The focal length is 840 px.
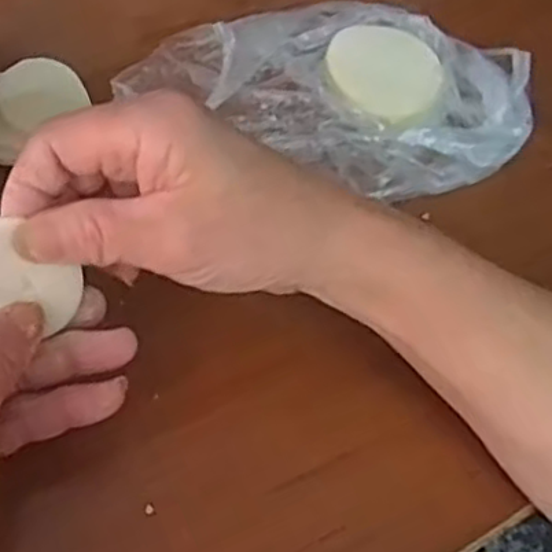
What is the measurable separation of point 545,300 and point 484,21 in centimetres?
29.4

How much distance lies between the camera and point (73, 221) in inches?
11.10

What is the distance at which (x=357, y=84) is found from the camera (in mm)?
432

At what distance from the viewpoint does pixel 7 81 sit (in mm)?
367

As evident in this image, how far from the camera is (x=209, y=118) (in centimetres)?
28.3

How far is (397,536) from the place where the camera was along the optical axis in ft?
1.092

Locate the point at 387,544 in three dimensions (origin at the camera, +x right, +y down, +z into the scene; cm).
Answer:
(3.9, 9.7, 33.1)

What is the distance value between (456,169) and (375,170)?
0.136ft

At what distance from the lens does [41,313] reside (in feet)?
0.948

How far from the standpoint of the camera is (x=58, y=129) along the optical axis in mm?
281

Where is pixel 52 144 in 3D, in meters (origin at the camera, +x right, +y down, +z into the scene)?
(-0.078, -0.046, 0.284)

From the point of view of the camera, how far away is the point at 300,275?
29.5 cm

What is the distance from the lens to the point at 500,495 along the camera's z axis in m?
0.344

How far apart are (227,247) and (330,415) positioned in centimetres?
10.3

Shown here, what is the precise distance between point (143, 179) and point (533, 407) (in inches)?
6.21

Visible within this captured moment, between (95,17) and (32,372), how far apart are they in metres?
0.259

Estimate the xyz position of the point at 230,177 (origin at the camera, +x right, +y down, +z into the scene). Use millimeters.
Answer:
(-16, -33, 280)

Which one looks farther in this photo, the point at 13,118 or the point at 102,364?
the point at 13,118

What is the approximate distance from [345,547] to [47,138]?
18.6 cm
